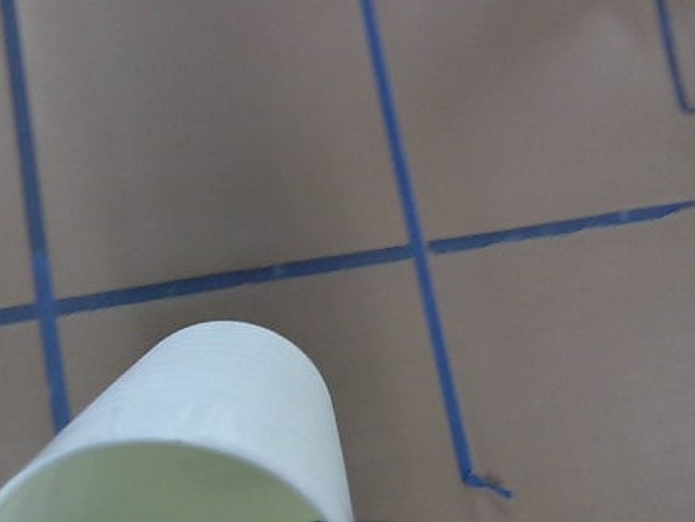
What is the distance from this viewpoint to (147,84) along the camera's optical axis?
51.3 cm

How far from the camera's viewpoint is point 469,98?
0.602 meters

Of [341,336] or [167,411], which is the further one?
[341,336]

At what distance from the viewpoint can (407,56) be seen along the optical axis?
0.590 metres

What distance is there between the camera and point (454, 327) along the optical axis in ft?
1.821

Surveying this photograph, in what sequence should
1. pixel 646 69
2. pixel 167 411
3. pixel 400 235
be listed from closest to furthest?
pixel 167 411
pixel 400 235
pixel 646 69

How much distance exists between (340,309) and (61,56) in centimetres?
25.4

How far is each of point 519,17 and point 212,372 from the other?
54.1cm

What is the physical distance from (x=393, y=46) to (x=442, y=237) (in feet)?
0.495

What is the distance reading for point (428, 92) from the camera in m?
0.591

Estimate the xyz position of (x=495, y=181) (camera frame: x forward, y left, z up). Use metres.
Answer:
(0.595, -0.113, 0.061)

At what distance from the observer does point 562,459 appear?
54.9cm

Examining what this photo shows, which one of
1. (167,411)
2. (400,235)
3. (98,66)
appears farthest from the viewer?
(400,235)

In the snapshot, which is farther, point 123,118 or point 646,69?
point 646,69

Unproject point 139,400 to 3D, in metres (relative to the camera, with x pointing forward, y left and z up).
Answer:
(0.142, 0.040, -0.027)

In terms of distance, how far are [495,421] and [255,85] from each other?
294 millimetres

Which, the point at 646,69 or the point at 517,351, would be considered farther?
the point at 646,69

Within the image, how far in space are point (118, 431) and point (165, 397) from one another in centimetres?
1.6

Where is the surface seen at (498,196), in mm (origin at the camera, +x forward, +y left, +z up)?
(592, -115, 49)

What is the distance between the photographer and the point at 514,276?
59.2 centimetres

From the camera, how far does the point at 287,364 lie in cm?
18.2

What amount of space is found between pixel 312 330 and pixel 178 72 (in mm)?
201

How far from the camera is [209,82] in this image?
1.751 ft
